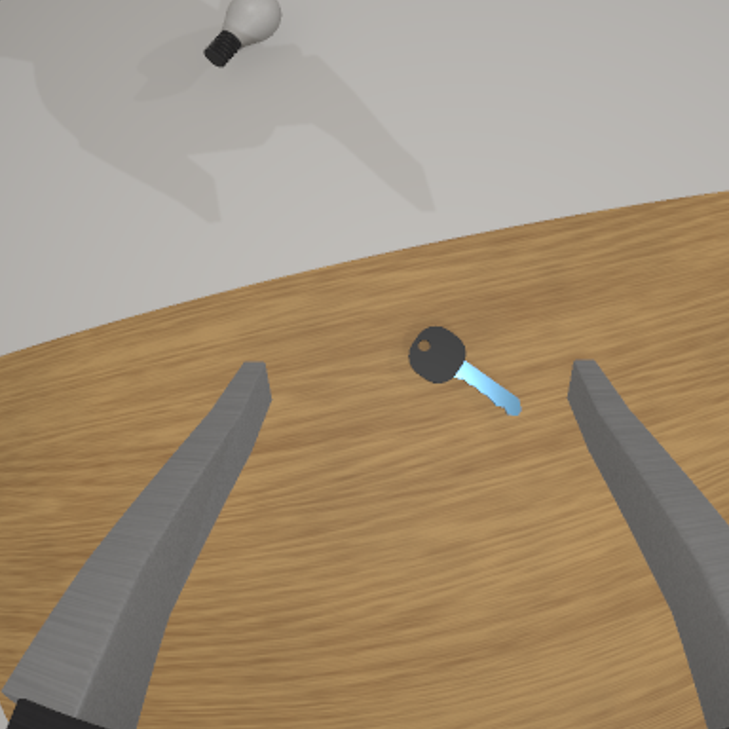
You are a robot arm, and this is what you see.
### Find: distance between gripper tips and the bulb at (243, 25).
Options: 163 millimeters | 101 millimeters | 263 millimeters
163 millimeters

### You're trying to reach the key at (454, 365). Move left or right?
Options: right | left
right

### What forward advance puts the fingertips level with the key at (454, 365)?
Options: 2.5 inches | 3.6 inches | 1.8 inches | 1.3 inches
1.8 inches

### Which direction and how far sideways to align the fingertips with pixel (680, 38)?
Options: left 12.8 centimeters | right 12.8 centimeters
right 12.8 centimeters

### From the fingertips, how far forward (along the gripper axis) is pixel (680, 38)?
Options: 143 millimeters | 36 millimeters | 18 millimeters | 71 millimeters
143 millimeters

